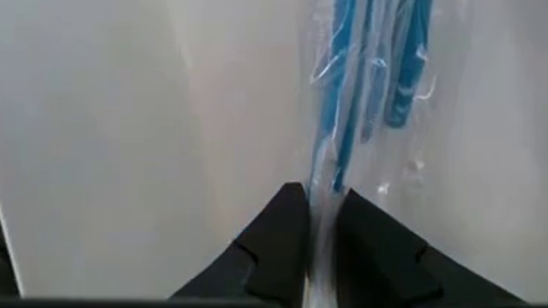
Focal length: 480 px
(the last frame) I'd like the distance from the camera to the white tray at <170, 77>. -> 16.4 centimeters.
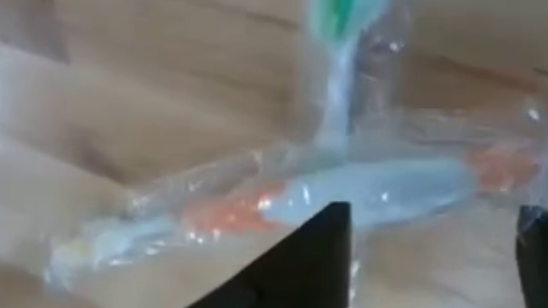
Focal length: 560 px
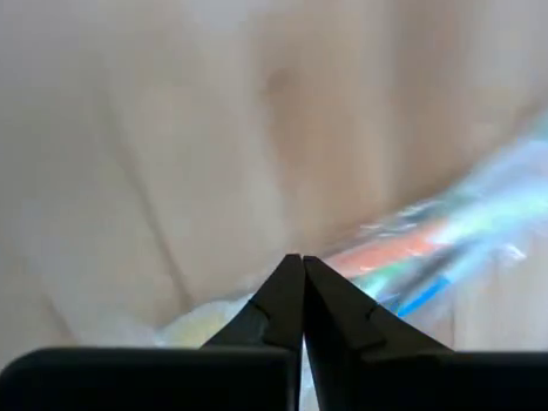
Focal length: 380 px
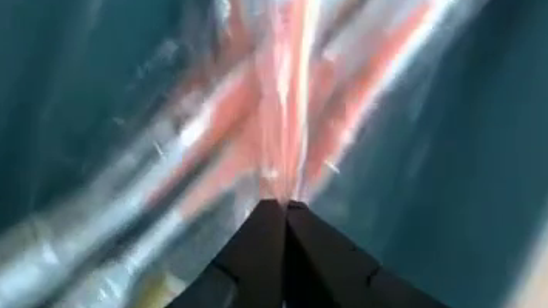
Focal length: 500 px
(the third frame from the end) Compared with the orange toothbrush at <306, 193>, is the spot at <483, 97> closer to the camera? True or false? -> True.
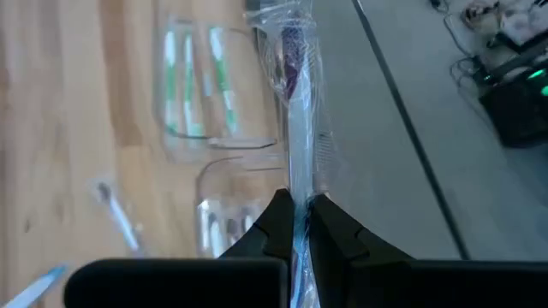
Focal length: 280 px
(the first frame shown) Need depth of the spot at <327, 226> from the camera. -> 9.7 centimeters.
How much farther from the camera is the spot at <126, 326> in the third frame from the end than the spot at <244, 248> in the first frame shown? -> 6.9 centimeters.
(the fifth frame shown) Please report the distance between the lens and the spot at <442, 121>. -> 206.9 centimeters.
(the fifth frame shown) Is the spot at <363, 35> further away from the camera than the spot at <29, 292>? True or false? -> True.
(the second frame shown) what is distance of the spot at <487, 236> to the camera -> 12.8 centimeters.
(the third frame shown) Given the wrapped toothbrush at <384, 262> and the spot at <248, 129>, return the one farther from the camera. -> The wrapped toothbrush at <384, 262>.
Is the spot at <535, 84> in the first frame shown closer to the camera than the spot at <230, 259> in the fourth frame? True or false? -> False.
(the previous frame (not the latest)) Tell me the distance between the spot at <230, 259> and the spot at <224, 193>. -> 6.6 centimeters.
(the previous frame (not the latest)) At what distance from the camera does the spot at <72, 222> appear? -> 14.1 centimeters.
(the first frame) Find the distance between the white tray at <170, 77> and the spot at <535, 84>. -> 11.4 centimeters.
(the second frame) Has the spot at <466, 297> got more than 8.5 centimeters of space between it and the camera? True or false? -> True.
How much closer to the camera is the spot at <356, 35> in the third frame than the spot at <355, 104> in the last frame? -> 167.9 centimeters.
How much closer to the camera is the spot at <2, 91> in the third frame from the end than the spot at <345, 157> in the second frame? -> 3.1 centimeters.
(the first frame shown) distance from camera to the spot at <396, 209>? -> 14.9 centimeters.
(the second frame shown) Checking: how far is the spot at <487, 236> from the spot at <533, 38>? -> 5.3 centimeters.
